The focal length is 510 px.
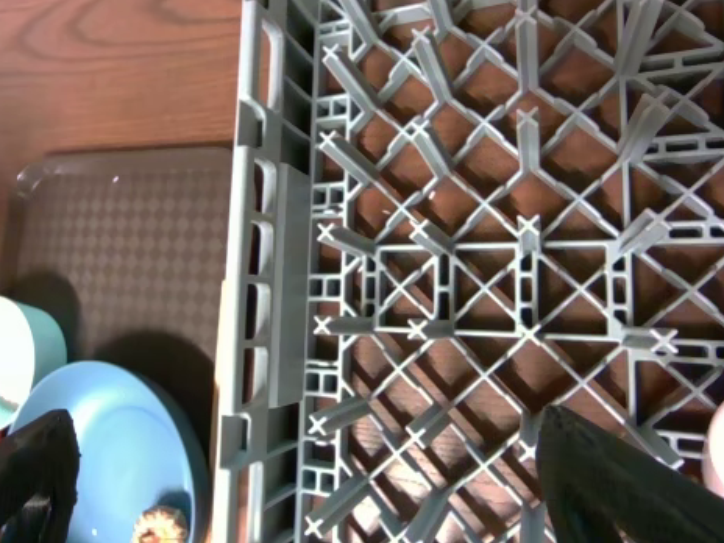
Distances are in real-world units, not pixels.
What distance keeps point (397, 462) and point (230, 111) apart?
30.7cm

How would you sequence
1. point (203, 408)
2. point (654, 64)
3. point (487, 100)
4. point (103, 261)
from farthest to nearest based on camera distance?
point (103, 261), point (203, 408), point (487, 100), point (654, 64)

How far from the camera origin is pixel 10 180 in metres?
0.51

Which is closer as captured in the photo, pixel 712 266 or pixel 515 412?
pixel 712 266

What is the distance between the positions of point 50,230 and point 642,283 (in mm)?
500

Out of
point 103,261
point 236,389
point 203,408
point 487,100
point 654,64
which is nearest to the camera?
point 236,389

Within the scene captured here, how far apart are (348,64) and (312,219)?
0.365ft

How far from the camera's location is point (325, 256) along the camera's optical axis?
14.56 inches

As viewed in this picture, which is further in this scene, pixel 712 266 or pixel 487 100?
pixel 487 100

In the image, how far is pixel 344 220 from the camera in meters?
0.36

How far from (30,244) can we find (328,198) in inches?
13.09

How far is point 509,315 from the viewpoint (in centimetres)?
32.5

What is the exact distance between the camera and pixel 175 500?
391 millimetres

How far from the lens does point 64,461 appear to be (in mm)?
81

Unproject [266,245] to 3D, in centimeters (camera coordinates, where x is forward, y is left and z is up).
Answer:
(32.3, 6.2, 1.7)

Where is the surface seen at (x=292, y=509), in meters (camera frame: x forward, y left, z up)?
(0.351, 0.049, -0.166)

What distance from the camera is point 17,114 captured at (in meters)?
0.51

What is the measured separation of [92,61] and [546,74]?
0.42 m

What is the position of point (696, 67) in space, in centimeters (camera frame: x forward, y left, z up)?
(30.1, -18.7, 11.4)

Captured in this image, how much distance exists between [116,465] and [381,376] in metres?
0.25

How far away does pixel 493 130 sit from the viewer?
1.094 feet

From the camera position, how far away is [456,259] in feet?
1.09

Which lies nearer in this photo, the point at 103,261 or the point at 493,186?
the point at 493,186
